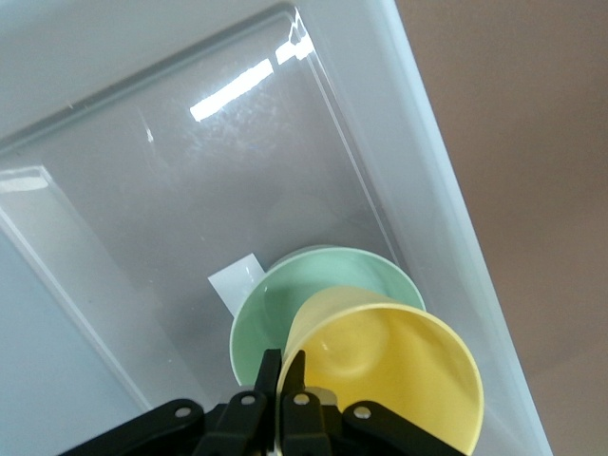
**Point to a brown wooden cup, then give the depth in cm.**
Not in frame

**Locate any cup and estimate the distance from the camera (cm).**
[399, 370], 19 centimeters

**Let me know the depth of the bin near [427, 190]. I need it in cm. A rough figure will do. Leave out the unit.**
25

